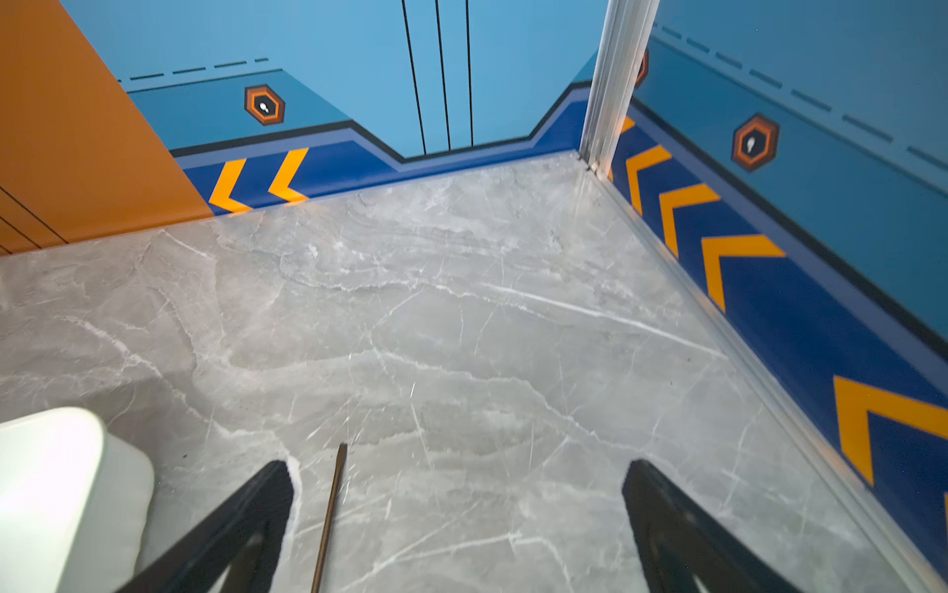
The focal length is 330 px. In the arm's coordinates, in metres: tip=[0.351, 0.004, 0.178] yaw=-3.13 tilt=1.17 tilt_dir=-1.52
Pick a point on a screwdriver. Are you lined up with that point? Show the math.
Screwdriver: pixel (331, 514)
Spot straight below the gripper: (480, 542)
Gap right in the image ≈ -0.105 m
Gap up in the image ≈ 0.015 m
Image right, in the arm's axes = (cos(yaw), sin(yaw)) = (cos(-3.13), sin(-3.13)) = (-1.000, -0.012)
Image up, in the arm's axes = (-sin(yaw), cos(yaw)) = (0.012, -1.000)
Move = gap right · image right + gap up · image up = -0.105 · (-1.000, -0.012) + 0.015 · (0.012, -1.000) = (0.105, -0.014) m
New position = tip + move = (0.351, 0.004) + (0.105, -0.014) = (0.456, -0.010) m
Distance to move = √(0.105² + (-0.014)²) = 0.106 m
Lined up (within 0.02 m)? 0.106 ≥ 0.02, so no
